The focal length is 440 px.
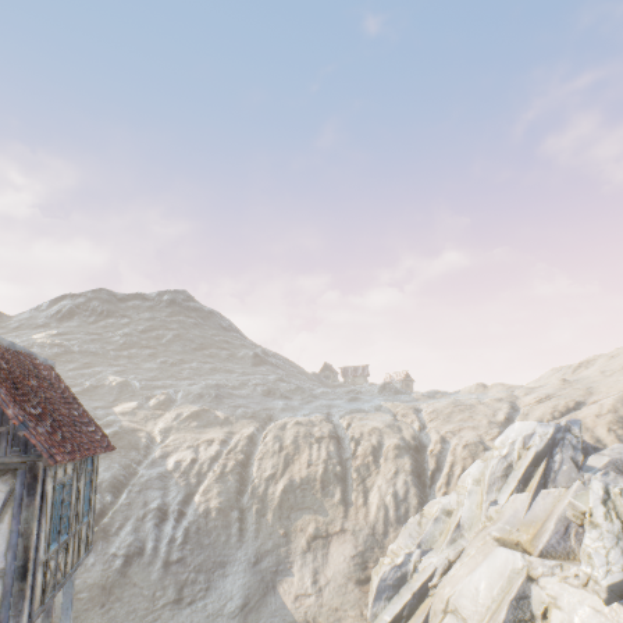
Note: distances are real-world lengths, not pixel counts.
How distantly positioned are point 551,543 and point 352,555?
13.2m

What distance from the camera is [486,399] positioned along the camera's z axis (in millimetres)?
58872

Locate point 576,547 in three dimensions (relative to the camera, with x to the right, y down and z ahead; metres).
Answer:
(12.53, 11.29, 23.11)

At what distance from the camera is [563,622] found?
2062 cm

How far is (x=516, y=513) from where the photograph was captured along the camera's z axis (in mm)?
26957

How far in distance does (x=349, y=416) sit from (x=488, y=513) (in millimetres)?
28008

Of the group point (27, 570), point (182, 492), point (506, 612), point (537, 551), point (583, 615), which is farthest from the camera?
point (182, 492)

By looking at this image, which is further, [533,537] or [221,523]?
[221,523]

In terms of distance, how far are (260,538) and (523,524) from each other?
18.0 meters

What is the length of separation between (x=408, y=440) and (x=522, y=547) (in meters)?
22.1

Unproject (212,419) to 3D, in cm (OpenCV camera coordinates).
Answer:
(-1291, 1371, 5614)

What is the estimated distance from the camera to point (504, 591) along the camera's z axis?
76.6ft

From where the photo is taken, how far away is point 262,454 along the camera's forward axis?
45137mm

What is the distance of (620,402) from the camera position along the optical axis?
43159mm

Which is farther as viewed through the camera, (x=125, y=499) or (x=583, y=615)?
(x=125, y=499)

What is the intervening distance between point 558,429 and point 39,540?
29095 millimetres

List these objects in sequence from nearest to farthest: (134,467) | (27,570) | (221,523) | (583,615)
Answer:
1. (27,570)
2. (583,615)
3. (221,523)
4. (134,467)

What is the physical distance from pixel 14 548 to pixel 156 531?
2793 centimetres

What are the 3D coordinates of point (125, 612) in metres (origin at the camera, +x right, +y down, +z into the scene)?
(-11.24, 18.01, 26.43)

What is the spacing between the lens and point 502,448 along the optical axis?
3204 cm

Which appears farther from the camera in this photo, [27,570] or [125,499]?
[125,499]

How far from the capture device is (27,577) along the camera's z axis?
8.26 m

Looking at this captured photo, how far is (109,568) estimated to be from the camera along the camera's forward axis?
29.3 m
